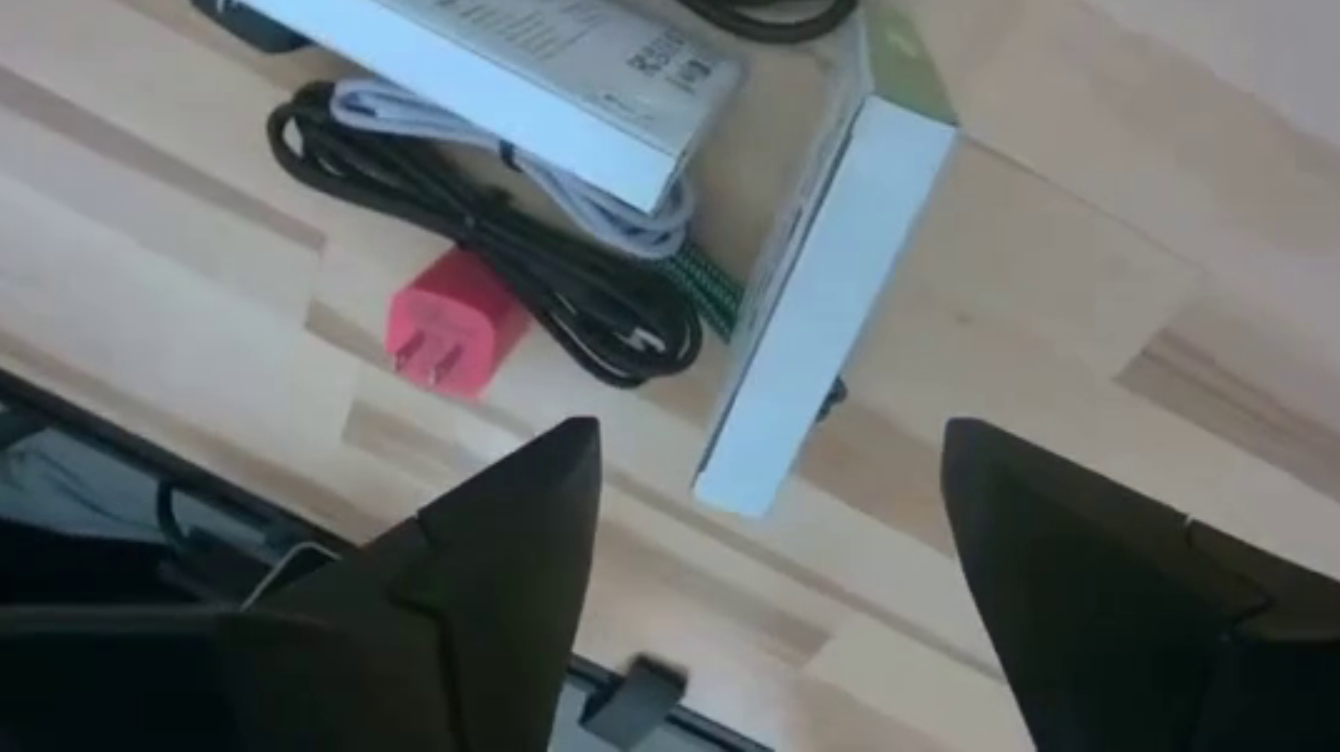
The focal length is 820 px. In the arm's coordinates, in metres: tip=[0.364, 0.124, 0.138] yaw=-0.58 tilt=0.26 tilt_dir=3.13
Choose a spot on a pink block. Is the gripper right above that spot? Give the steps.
Pink block: at (448, 333)
Spot straight below the gripper: (802, 326)
Gap right in the picture ≈ -0.113 m
Gap up in the picture ≈ -0.058 m
Picture right, in the arm's axes = (cos(yaw), sin(yaw)) = (cos(-0.58), sin(-0.58)) = (0.836, -0.548)
Picture up, in the arm's axes = (-sin(yaw), cos(yaw)) = (0.548, 0.836)
Move = gap right · picture right + gap up · picture up = -0.113 · (0.836, -0.548) + (-0.058) · (0.548, 0.836) = (-0.126, 0.013) m
Goal = tip + move = (0.364, 0.124) + (-0.126, 0.013) = (0.238, 0.137) m
Distance to move = √((-0.126)² + 0.013²) = 0.127 m
Lined up (within 0.02 m)? 0.127 ≥ 0.02, so no
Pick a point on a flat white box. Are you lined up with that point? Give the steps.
Flat white box: at (448, 26)
Spot straight below the gripper: (802, 326)
Gap right in the picture ≈ -0.077 m
Gap up in the picture ≈ 0.041 m
Picture right, in the arm's axes = (cos(yaw), sin(yaw)) = (cos(-0.58), sin(-0.58)) = (0.836, -0.548)
Picture up, in the arm's axes = (-sin(yaw), cos(yaw)) = (0.548, 0.836)
Move = gap right · picture right + gap up · picture up = -0.077 · (0.836, -0.548) + 0.041 · (0.548, 0.836) = (-0.042, 0.076) m
Goal = tip + move = (0.364, 0.124) + (-0.042, 0.076) = (0.322, 0.200) m
Distance to move = √((-0.042)² + 0.076²) = 0.087 m
Lined up (within 0.02 m)? 0.087 ≥ 0.02, so no
